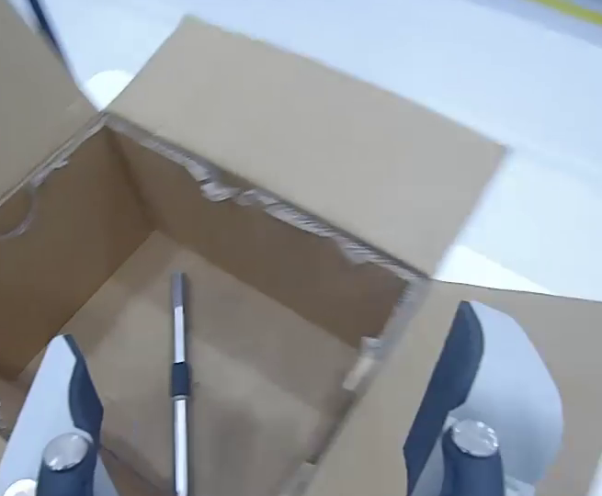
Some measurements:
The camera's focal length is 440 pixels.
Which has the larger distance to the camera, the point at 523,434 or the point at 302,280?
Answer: point at 302,280
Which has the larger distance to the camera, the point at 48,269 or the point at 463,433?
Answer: point at 48,269
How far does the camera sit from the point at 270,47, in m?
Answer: 0.393
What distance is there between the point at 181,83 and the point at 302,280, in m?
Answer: 0.196
